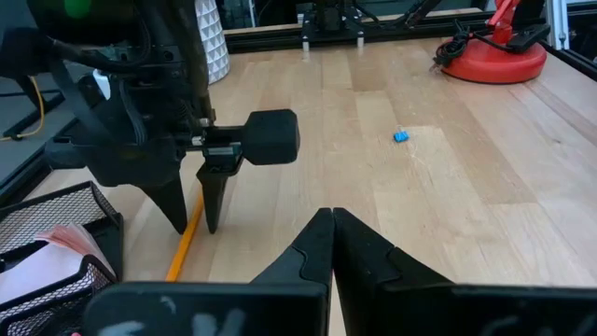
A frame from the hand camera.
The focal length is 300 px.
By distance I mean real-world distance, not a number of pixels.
The distance separating the spot at (x=322, y=64) and the spot at (x=43, y=265) is roughly 0.475 m.
A string stretched from the spot at (x=468, y=96) to the spot at (x=428, y=218) would measure 0.241 m.
Looking at the spot at (x=256, y=223) and the spot at (x=380, y=85), the one further back is the spot at (x=380, y=85).
Seen from the camera, of the spot at (x=468, y=96) and the spot at (x=367, y=19) the further one is the spot at (x=367, y=19).
